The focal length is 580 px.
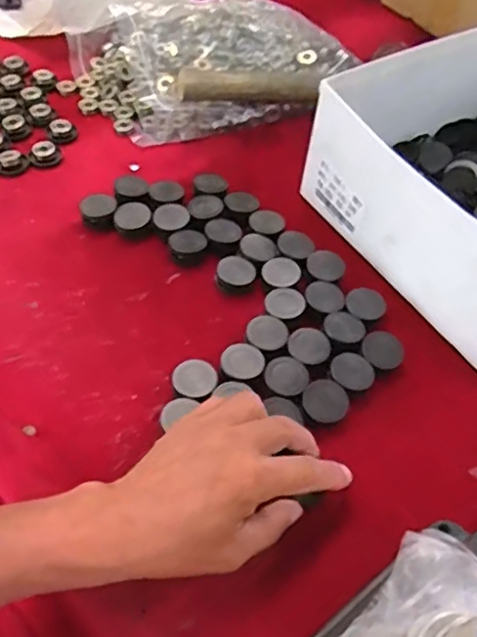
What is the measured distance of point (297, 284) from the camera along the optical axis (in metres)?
0.496

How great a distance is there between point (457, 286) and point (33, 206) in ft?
1.252

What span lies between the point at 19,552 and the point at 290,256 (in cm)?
31.9

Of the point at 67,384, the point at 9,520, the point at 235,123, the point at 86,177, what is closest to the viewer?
the point at 9,520

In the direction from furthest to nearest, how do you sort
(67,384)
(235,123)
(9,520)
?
(235,123)
(67,384)
(9,520)

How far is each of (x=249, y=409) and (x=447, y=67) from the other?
0.410 metres

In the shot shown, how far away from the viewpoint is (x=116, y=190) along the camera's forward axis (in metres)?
0.550

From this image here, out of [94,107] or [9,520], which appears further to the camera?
[94,107]

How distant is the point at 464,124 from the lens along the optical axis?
2.113 ft

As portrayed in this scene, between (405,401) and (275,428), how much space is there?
0.405 feet

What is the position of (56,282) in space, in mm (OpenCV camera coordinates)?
(-157, -31, 500)

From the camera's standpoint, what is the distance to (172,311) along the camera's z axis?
492mm

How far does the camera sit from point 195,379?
0.432 m

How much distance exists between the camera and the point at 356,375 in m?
0.445

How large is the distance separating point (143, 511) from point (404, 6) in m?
0.799

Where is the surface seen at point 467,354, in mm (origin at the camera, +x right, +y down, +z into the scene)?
(179, 28, 459)

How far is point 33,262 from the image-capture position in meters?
0.511

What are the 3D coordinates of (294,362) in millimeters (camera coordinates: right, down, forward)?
(43, 34, 448)

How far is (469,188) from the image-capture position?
579 millimetres

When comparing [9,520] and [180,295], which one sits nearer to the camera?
[9,520]

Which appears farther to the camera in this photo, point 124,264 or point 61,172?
point 61,172

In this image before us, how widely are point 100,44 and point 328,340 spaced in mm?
476

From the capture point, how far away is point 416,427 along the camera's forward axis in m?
0.431
